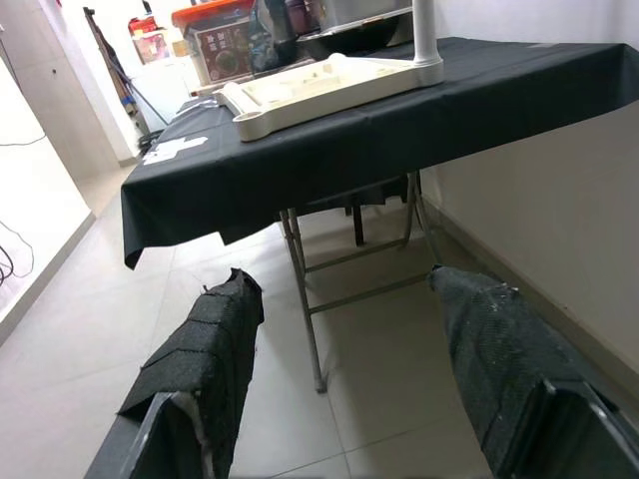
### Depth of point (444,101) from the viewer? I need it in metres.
0.654 m

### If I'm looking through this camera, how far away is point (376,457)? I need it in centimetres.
92.8 cm

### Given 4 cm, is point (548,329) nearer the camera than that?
No

